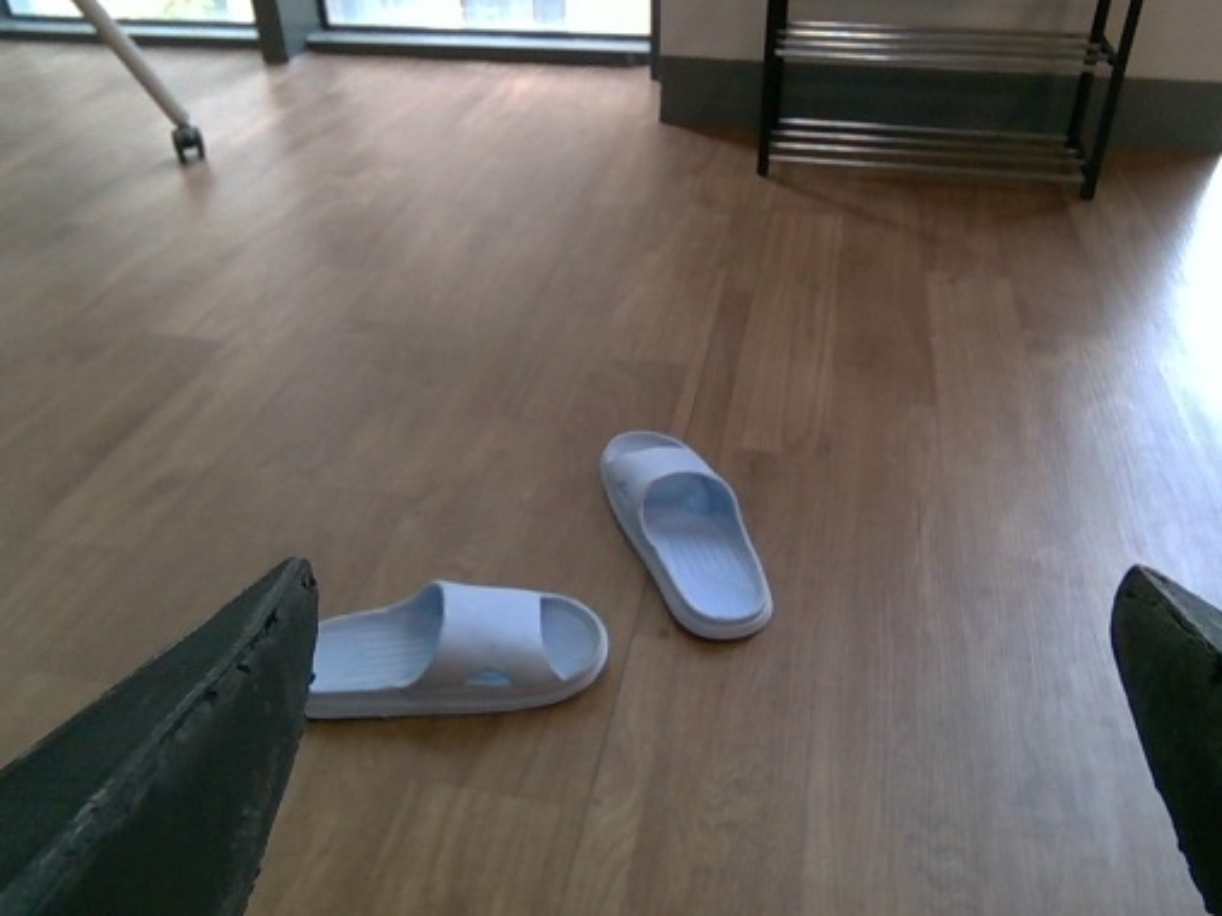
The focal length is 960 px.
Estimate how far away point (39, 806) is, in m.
0.065
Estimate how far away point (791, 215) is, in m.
1.391
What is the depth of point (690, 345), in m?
1.092
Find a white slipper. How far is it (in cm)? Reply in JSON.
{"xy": [676, 509], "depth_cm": 83.3}
